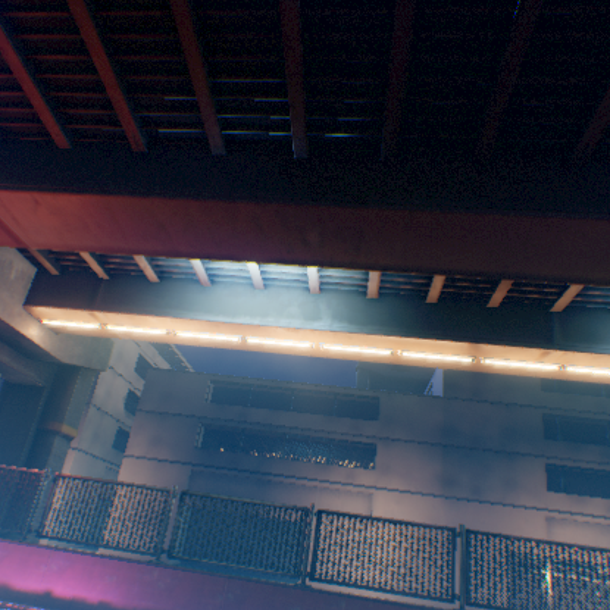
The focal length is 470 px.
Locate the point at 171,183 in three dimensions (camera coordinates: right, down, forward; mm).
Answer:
(-2789, -2453, 10081)

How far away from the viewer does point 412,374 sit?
182ft

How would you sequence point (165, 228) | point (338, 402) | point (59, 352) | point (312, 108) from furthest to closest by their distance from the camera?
point (338, 402), point (59, 352), point (165, 228), point (312, 108)

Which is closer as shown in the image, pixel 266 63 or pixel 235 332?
pixel 266 63

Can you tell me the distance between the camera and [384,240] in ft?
33.1

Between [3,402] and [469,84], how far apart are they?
19.9m

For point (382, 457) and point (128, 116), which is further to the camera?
point (382, 457)

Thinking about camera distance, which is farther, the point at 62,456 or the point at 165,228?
the point at 62,456

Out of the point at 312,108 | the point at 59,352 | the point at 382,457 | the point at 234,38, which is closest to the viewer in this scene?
the point at 234,38

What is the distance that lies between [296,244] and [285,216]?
929mm

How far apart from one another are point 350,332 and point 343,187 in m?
5.48

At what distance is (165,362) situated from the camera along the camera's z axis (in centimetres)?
4161

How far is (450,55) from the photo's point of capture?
333 inches

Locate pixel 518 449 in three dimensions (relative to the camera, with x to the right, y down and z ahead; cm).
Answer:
(1257, 864, 2723)

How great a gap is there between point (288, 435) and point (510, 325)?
18.8 metres

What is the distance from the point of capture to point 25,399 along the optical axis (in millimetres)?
18480

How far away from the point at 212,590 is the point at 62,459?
1460cm

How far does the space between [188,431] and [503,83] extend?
26.2 m

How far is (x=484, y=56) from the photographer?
8.39m

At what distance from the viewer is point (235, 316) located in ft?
48.0

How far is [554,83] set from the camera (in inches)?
336

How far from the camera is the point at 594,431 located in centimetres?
2818

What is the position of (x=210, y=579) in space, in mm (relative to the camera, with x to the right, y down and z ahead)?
(-1493, 4371, 6932)
